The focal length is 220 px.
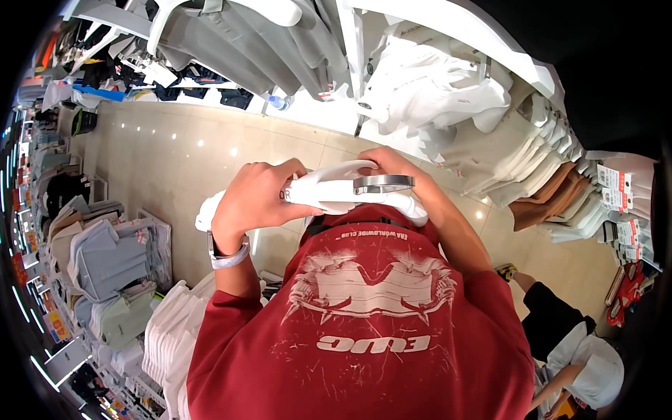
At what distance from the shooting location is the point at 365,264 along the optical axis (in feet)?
0.952

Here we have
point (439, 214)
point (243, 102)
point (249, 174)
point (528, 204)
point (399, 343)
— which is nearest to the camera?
point (399, 343)

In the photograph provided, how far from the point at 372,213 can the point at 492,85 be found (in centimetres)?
51.4

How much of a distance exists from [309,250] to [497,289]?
1.036 ft

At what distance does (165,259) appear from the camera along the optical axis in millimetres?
1618

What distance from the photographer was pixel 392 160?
1.271ft

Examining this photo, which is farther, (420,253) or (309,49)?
(309,49)

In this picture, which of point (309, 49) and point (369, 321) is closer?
point (369, 321)

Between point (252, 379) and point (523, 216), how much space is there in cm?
94.3

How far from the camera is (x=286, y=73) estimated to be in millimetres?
651

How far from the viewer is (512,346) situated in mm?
157

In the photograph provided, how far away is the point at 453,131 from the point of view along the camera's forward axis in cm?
115.6

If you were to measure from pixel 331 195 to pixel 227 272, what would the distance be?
0.201m

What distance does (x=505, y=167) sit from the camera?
0.472 meters

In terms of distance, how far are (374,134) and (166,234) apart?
1.976m

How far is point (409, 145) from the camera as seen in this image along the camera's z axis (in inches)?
47.50

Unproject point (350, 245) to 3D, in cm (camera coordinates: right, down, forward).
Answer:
(2.2, 5.3, 32.8)

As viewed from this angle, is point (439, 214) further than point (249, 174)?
Yes

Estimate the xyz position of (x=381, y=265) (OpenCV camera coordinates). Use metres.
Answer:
(0.060, 0.074, 0.281)

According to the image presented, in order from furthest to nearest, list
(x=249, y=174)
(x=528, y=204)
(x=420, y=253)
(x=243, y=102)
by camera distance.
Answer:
(x=243, y=102) > (x=528, y=204) > (x=420, y=253) > (x=249, y=174)

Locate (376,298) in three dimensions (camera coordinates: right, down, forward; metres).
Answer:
(0.047, 0.103, 0.238)

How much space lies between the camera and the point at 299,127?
4.563ft

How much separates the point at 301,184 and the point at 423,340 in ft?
0.733
